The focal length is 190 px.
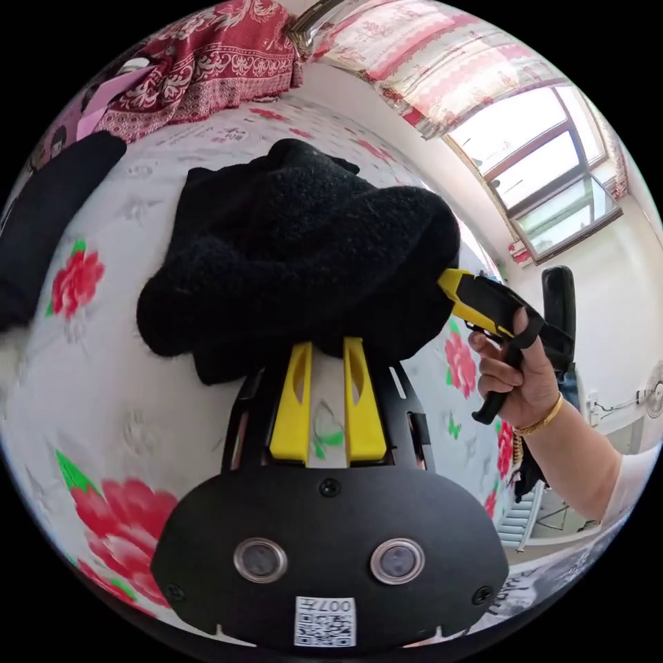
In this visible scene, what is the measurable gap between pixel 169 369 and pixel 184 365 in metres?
0.014

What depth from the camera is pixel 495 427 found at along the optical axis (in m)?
0.376

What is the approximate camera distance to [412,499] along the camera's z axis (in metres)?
0.041

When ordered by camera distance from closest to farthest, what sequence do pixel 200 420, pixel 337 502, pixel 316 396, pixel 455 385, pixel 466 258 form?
pixel 337 502 < pixel 200 420 < pixel 316 396 < pixel 455 385 < pixel 466 258

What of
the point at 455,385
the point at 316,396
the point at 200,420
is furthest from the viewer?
the point at 455,385

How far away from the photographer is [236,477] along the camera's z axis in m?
0.046

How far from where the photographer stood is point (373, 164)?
0.581 metres

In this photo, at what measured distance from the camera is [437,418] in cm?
26.5

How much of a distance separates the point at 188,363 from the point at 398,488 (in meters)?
0.165

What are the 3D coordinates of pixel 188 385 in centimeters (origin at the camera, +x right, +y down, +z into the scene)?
(-11.6, 3.9, 12.8)

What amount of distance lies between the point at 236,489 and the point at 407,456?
5.8 centimetres

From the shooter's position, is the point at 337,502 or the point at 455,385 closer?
the point at 337,502

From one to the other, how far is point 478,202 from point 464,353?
1720 millimetres

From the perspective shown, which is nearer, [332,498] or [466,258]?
[332,498]

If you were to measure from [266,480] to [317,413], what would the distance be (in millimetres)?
135

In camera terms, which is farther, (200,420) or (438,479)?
(200,420)

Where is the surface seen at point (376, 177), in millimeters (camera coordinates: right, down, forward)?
(148, -539, 519)

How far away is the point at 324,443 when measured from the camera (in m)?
0.170

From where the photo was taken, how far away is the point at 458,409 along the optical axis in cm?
30.3

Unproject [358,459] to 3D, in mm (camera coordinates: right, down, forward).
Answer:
(9, 44, 61)

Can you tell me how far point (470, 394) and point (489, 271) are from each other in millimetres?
1249

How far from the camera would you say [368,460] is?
0.201 ft

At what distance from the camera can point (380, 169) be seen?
599 mm
